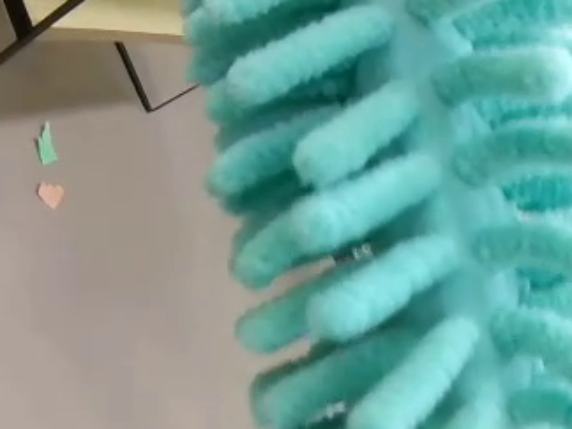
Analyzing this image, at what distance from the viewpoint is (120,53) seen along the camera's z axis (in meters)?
0.728

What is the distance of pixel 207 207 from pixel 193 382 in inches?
9.72

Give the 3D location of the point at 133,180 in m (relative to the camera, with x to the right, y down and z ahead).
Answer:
(-0.160, -0.037, 0.659)

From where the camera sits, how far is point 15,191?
488 millimetres

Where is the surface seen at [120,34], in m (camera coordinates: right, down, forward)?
(-0.110, -0.121, 0.406)

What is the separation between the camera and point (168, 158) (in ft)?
2.457

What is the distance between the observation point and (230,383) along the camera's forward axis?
26.52 inches

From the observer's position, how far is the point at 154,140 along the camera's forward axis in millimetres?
733

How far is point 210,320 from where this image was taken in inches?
27.20

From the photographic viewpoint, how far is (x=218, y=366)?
66.3 centimetres

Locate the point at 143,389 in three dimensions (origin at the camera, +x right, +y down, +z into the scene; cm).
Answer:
(-12.7, 15.1, 53.8)

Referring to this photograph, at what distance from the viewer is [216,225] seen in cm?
79.3

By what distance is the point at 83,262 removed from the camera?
0.535 metres
